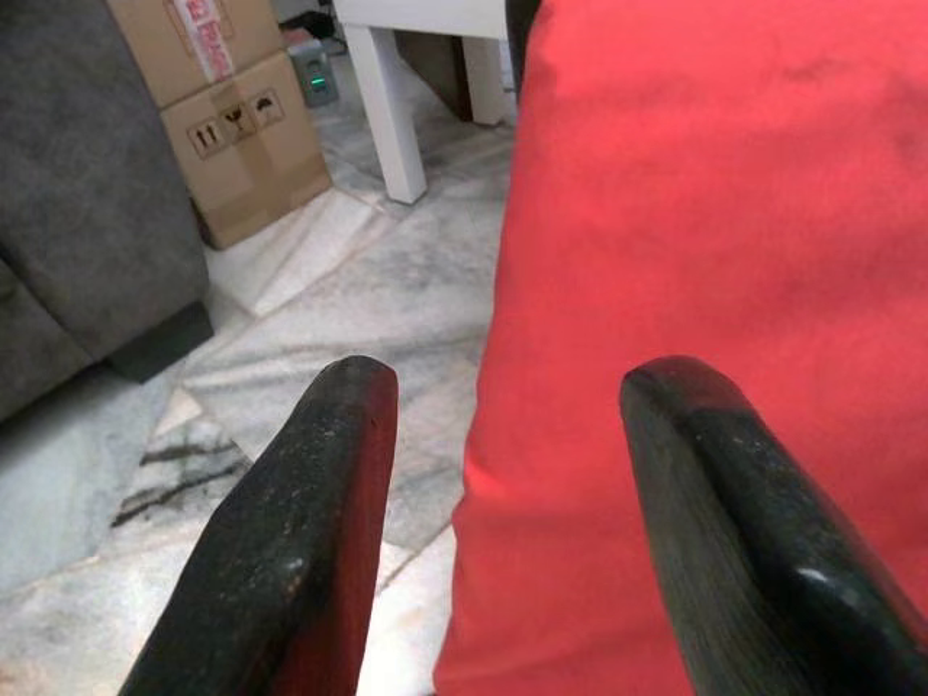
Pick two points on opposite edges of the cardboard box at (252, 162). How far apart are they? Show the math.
Real size: about 21.7 cm
Opposite edges: (223, 82), (274, 219)
Size in pixels = sqrt((274 - 223)^2 + (219 - 82)^2) = 146 px
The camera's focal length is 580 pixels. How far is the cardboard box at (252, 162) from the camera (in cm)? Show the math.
Distance = focal length * real size / size in pixels = 580 * 21.7 / 146 = 86.2 cm
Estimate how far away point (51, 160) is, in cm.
56.6
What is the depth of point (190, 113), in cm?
81.0
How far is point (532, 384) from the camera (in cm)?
29.5
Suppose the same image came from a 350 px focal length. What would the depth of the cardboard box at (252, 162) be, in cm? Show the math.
Distance = focal length * real size / size in pixels = 350 * 21.7 / 146 = 52.0 cm
